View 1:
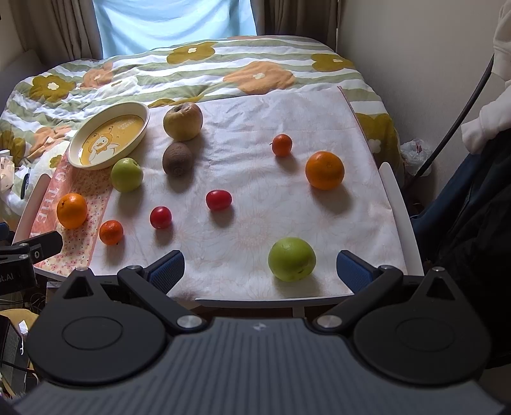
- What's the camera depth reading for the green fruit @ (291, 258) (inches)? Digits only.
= 9.9
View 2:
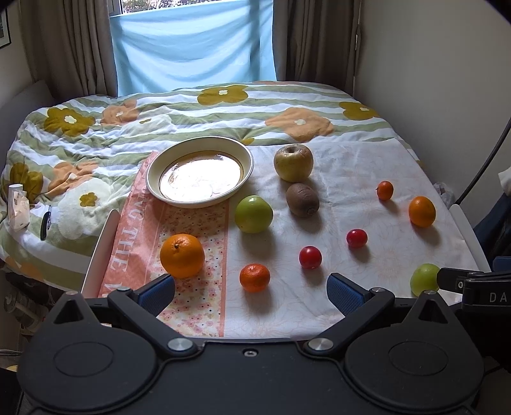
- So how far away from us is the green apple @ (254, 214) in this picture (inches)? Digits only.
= 13.3
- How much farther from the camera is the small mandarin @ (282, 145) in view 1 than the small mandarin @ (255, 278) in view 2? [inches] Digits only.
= 3.4
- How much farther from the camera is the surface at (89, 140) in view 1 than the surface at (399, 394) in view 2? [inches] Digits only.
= 15.8
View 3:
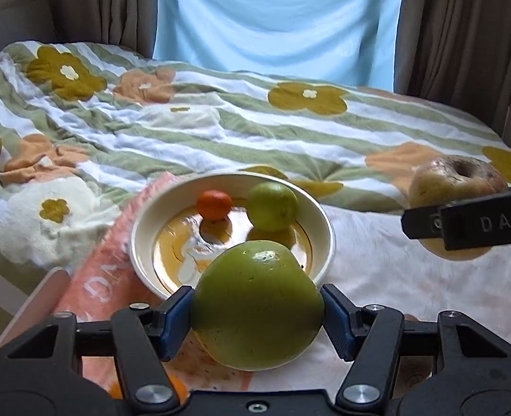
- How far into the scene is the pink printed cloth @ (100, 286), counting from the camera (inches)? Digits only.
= 12.5
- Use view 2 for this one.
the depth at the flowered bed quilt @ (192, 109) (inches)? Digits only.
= 41.8
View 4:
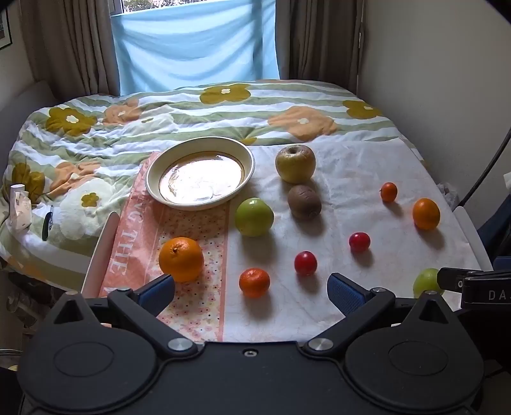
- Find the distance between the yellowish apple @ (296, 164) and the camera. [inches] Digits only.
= 15.4
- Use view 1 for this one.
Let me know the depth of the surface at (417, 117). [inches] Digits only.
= 30.8
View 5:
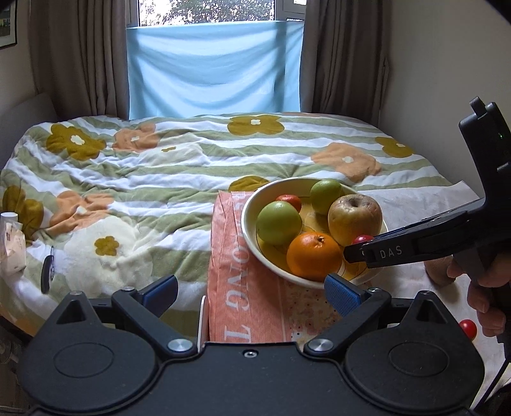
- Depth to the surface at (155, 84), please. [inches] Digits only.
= 50.2
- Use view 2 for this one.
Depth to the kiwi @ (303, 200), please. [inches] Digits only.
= 14.5
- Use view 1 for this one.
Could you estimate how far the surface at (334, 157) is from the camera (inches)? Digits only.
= 13.1
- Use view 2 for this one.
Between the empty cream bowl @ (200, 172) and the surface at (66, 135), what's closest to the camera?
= empty cream bowl @ (200, 172)
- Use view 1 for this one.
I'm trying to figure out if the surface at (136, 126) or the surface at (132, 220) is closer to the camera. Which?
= surface at (132, 220)
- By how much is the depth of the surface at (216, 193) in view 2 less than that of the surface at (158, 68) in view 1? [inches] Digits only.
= 23.4
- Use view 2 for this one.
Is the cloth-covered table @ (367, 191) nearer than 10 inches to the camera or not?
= No.
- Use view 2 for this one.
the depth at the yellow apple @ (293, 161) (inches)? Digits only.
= 15.7
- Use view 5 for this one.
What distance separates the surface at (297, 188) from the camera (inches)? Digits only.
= 14.7
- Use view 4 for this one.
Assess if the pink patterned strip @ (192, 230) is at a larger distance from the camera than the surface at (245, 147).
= No.
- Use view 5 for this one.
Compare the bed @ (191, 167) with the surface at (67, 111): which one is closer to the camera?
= bed @ (191, 167)
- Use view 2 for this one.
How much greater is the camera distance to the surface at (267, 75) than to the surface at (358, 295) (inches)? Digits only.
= 56.5
